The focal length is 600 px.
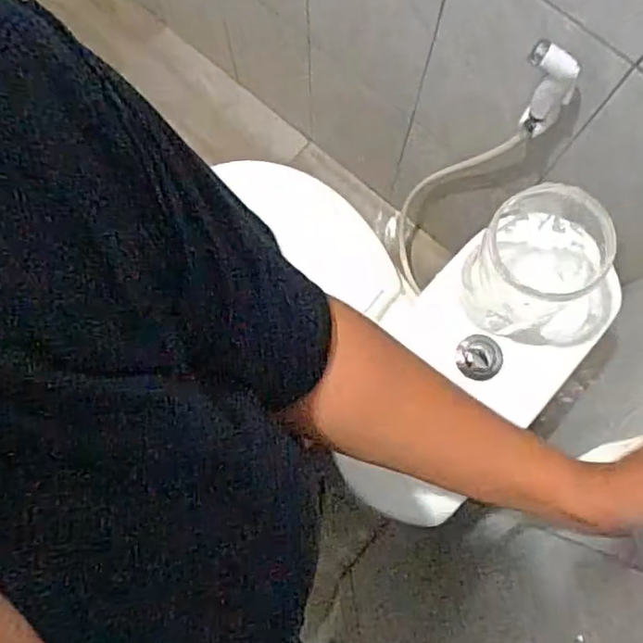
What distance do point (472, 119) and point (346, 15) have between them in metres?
0.273

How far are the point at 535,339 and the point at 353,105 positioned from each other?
0.747 meters

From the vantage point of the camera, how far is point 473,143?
109.5cm

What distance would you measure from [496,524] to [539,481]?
0.175 m

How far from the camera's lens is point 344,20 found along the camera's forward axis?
97.5 cm

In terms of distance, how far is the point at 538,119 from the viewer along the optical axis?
2.580 feet

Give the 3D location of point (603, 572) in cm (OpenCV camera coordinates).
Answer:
(20.7, 18.4, 44.0)

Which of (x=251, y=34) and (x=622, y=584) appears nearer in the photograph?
(x=622, y=584)

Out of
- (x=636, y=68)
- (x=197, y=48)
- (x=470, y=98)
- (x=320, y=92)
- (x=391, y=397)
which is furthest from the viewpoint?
(x=197, y=48)

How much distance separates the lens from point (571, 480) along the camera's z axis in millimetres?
392

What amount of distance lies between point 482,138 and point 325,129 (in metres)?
0.394

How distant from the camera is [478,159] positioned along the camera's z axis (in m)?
1.001

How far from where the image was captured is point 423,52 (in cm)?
94.1

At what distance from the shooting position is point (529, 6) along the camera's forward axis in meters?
0.709

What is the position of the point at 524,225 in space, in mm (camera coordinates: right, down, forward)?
(200, -94, 589)

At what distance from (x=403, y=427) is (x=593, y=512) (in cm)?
13.7

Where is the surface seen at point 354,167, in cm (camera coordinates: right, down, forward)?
(7.7, -36.1, 140.2)

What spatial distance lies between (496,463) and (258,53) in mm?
1175

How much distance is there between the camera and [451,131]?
1101mm

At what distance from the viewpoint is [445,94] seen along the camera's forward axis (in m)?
1.015

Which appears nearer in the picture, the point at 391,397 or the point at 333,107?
the point at 391,397

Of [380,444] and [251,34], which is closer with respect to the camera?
[380,444]

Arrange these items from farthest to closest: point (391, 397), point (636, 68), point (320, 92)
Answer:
point (320, 92) > point (636, 68) > point (391, 397)
